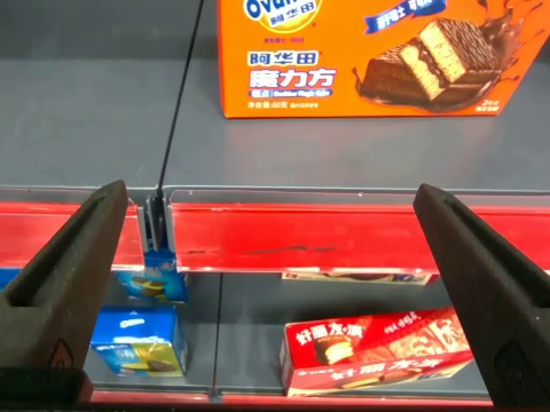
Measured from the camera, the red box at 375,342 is 441 mm away.
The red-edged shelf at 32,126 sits 226 mm from the camera.
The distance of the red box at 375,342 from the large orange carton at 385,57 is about 336 mm.
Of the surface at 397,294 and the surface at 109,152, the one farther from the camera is the surface at 397,294.
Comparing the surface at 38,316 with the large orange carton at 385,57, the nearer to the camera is the surface at 38,316.
